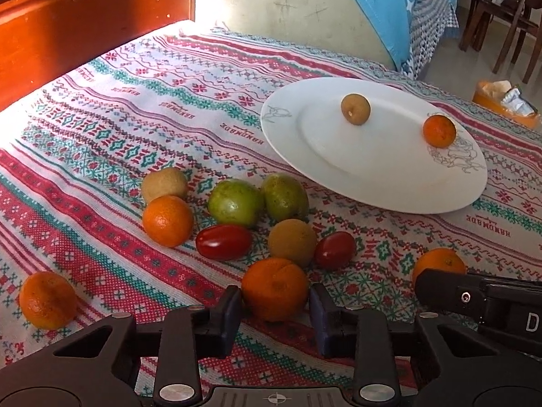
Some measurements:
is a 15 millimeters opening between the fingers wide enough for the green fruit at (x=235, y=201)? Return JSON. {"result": false}
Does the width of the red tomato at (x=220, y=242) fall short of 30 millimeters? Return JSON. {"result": true}
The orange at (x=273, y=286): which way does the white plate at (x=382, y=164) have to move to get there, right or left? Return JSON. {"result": "left"}
